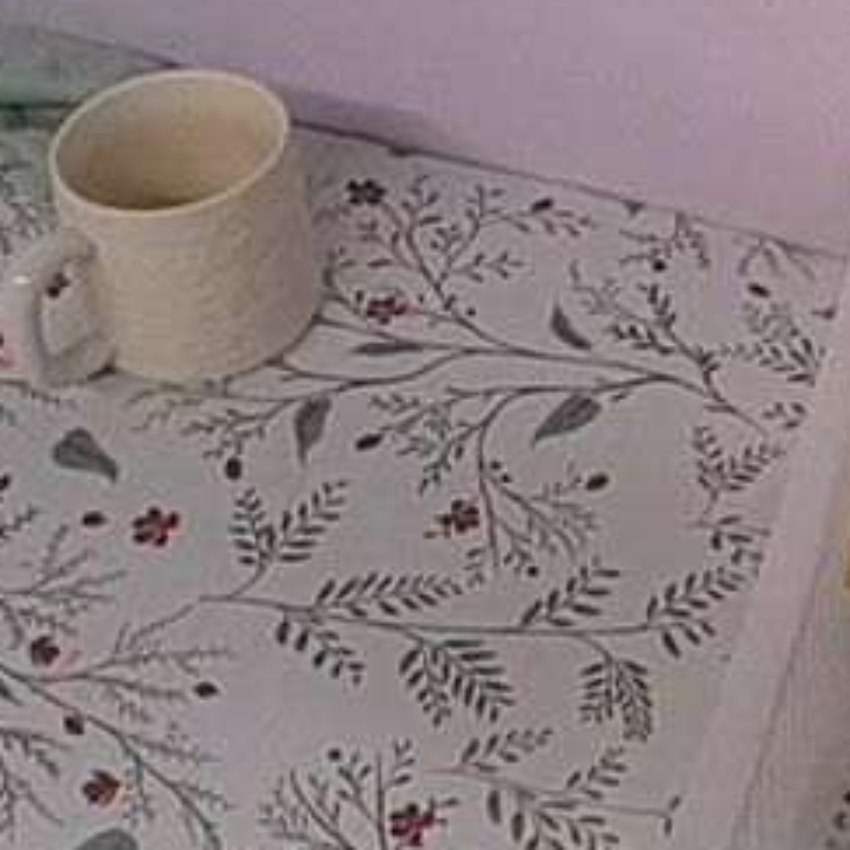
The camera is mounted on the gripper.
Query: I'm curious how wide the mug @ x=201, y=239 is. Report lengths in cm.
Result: 9.4
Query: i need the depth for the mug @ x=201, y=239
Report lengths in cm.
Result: 41.0
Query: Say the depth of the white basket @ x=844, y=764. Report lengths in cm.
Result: 33.0
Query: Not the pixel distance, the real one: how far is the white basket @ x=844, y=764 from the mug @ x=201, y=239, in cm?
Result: 27.4
